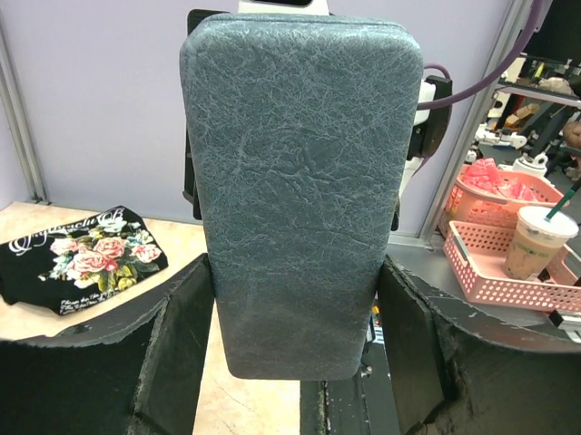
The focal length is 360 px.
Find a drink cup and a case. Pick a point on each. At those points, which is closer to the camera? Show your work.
Drink cup: at (531, 239), depth: about 78.4 cm
Case: at (300, 200), depth: about 12.0 cm
Compare the depths: 12.0 < 78.4
Answer: case
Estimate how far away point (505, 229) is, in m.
0.890
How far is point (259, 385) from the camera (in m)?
0.549
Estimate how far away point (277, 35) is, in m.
0.093
